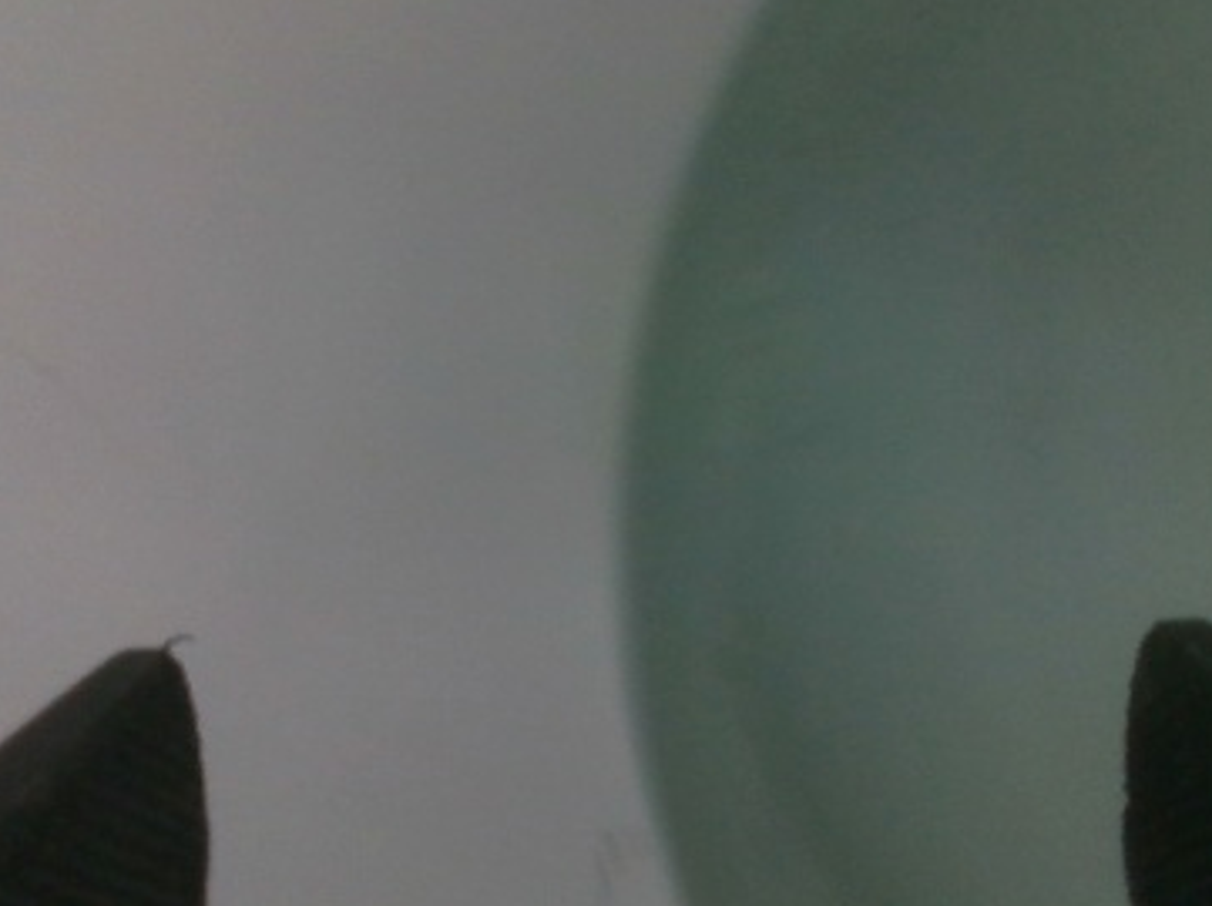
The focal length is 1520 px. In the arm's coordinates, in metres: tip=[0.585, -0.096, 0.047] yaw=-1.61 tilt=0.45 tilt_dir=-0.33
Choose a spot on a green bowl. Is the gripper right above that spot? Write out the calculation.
Green bowl: pixel (1190, 260)
Going straight down, the gripper lands at: (621, 664)
Offset right in the picture ≈ 0.063 m
Offset up in the picture ≈ 0.040 m
Picture right, in the arm's axes = (cos(yaw), sin(yaw)) = (cos(-1.61), sin(-1.61)) = (-0.039, -0.999)
Picture up, in the arm's axes = (-sin(yaw), cos(yaw)) = (0.999, -0.039)
Move = offset right * picture right + offset up * picture up = 0.063 * (-0.039, -0.999) + 0.040 * (0.999, -0.039) = (0.038, -0.064) m
Goal = tip + move = (0.585, -0.096) + (0.038, -0.064) = (0.623, -0.160) m
Distance to move = sqrt(0.038^2 + (-0.064)^2) = 0.074 m
Lined up (within 0.02 m)? 0.074 >= 0.02, so no
